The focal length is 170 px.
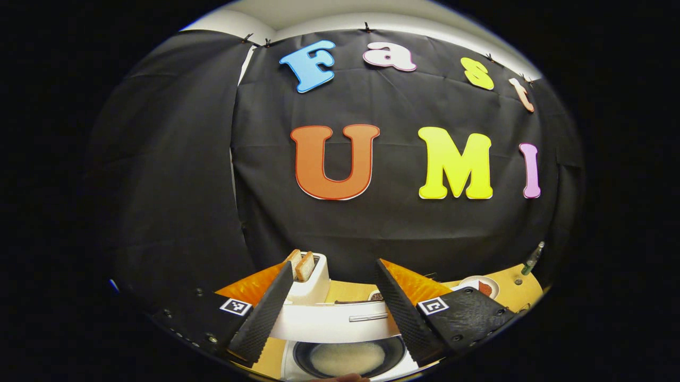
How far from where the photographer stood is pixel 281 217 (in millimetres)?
628

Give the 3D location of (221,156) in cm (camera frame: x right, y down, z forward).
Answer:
(-45.7, -16.6, 52.2)

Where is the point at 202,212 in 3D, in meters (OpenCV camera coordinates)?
(-0.507, 0.077, 0.466)

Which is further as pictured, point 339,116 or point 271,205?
point 271,205

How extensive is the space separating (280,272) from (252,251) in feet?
2.231

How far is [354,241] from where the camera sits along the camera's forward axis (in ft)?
2.050

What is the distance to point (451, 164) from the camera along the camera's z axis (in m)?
0.533

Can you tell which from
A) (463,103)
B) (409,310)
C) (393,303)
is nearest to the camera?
(409,310)

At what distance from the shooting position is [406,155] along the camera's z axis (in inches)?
21.94

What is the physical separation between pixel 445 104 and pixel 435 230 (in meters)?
0.575

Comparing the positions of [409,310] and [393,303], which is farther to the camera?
[393,303]

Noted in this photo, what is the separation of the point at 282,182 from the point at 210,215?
0.327 m

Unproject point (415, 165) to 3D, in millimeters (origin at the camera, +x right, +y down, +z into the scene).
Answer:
(269, -117, 559)

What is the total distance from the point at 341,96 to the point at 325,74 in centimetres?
14.6

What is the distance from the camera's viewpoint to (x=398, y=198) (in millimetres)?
585

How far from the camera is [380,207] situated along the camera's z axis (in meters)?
0.596

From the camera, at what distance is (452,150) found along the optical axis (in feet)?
1.721

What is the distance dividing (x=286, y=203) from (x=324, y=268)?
1.005 ft

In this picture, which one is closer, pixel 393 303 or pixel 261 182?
pixel 393 303

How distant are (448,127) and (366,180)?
41.3 centimetres

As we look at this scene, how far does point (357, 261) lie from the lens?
0.637 m

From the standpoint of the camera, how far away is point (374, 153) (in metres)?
0.569

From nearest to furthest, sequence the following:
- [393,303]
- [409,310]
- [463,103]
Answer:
[409,310] → [393,303] → [463,103]
